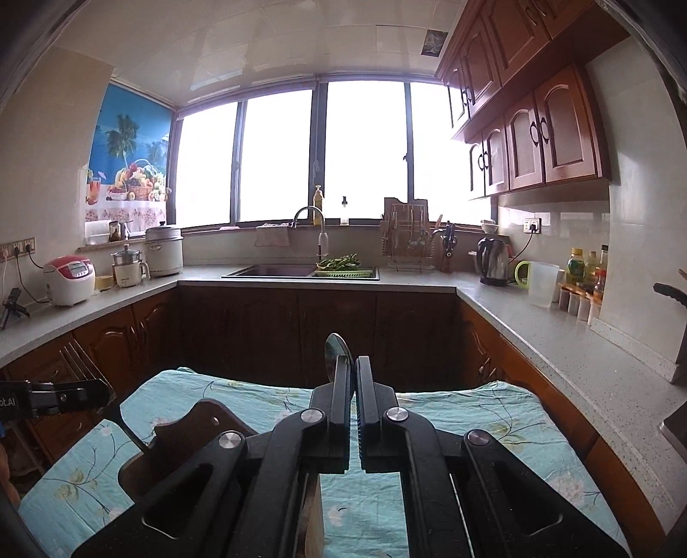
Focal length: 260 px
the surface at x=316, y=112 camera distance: 1.62 m
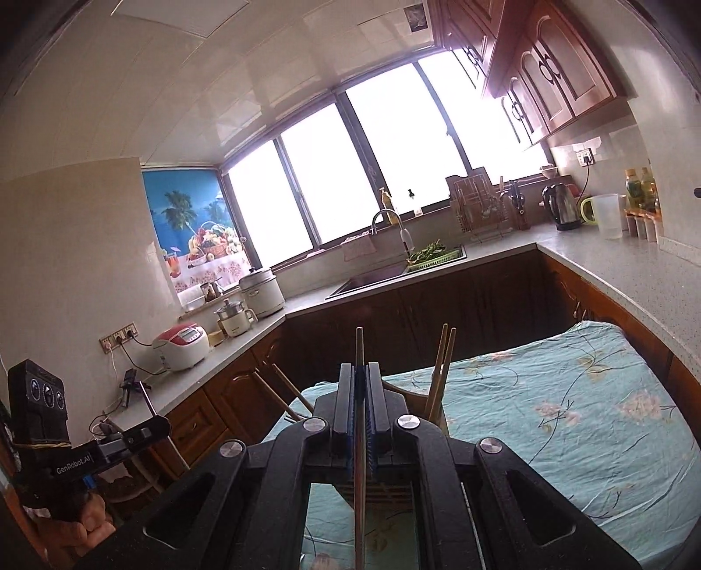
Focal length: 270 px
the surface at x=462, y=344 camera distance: 1.29 m
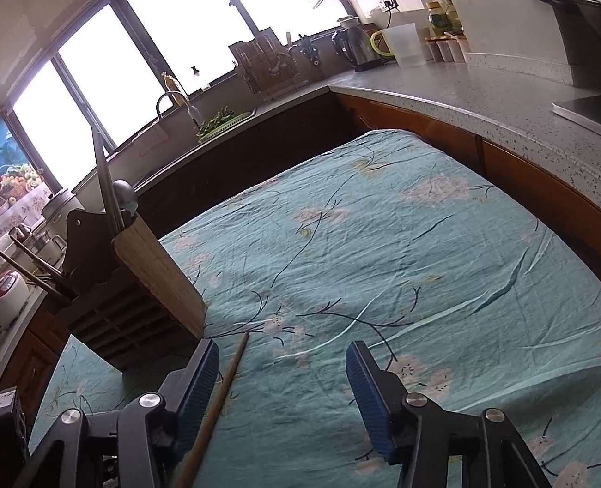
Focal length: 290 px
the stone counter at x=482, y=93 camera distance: 0.36 m
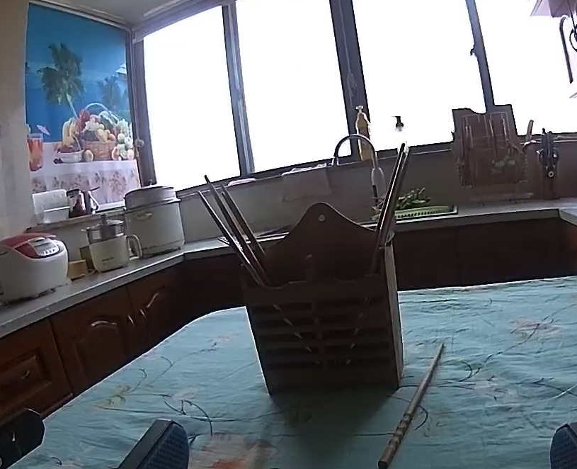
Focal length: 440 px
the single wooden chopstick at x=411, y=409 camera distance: 0.34 m
